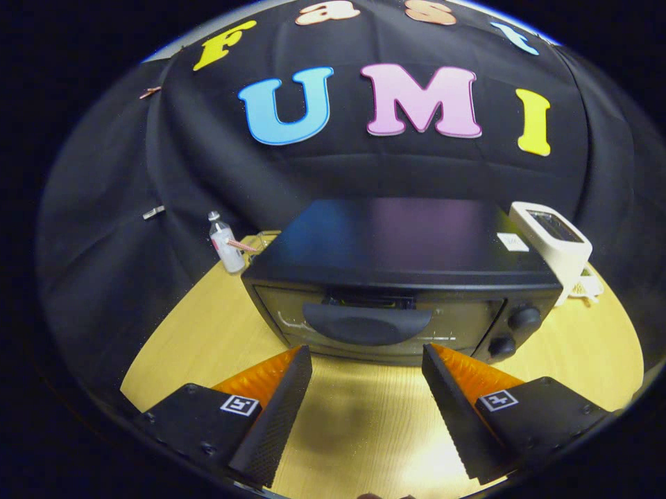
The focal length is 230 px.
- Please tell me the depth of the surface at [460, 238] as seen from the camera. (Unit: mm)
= 219
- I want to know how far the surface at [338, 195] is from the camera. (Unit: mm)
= 726
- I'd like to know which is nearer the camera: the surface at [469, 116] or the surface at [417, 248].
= surface at [417, 248]
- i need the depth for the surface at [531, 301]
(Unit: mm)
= 143
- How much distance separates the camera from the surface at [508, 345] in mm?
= 173
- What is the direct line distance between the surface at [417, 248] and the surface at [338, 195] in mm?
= 552
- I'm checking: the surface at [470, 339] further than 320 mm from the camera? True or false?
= false
